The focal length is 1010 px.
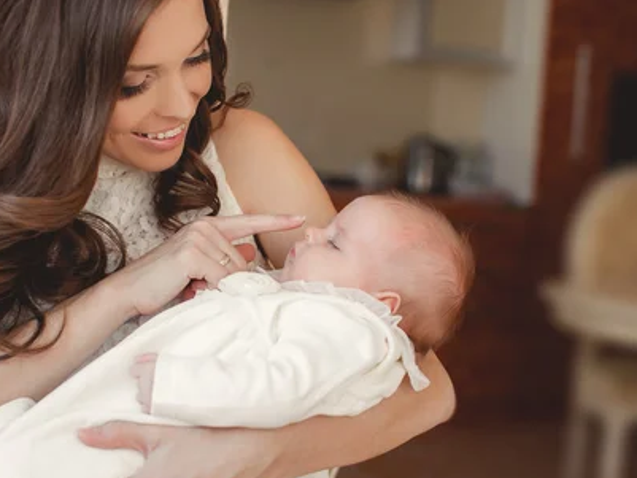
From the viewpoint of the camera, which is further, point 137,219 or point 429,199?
point 429,199

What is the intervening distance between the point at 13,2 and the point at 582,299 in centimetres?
164

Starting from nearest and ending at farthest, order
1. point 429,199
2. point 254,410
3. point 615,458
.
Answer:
point 254,410 < point 615,458 < point 429,199

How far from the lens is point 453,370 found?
3.43 metres

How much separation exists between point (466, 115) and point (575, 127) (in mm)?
488

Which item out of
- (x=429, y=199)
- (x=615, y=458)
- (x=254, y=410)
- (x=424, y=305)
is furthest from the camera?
(x=429, y=199)

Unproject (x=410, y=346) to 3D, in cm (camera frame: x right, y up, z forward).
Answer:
(8, -10, 92)

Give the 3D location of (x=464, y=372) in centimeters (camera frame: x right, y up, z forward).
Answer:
(50, -46, 345)

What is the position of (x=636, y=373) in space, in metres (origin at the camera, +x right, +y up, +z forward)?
(0.75, -0.32, 2.38)

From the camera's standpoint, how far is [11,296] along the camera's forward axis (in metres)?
0.96

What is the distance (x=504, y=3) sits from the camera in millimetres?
3709

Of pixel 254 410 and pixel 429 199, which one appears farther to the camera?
pixel 429 199

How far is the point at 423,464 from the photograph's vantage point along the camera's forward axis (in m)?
3.13

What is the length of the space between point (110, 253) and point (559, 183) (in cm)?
270

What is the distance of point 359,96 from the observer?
383cm

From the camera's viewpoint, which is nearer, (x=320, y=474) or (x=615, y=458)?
(x=320, y=474)

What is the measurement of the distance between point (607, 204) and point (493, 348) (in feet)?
3.41

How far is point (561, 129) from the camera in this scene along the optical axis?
355 centimetres

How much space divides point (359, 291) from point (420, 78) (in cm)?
306

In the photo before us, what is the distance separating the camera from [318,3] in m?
3.75

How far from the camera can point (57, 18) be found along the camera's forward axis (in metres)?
0.91

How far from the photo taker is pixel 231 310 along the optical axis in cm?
87

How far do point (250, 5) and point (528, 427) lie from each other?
178cm
